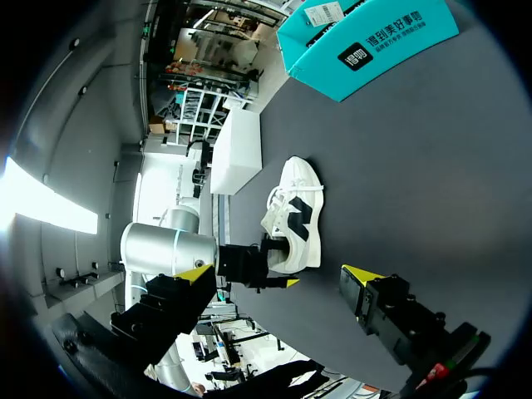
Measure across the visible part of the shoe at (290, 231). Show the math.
Real size ≈ 28.3 cm
Endpoints: (289, 273), (294, 157)
Apparent size = √((294 − 289)² + (273 − 157)²) = 116 px
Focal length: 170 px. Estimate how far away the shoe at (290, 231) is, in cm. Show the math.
Distance from the camera = focal length × real size ÷ apparent size = 170 × 28.3 ÷ 116 = 41.5 cm
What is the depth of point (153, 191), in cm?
390.8
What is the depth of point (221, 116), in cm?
402.5
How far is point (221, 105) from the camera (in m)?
3.601
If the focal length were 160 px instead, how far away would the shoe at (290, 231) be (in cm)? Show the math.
Distance from the camera = focal length × real size ÷ apparent size = 160 × 28.3 ÷ 116 = 39.0 cm
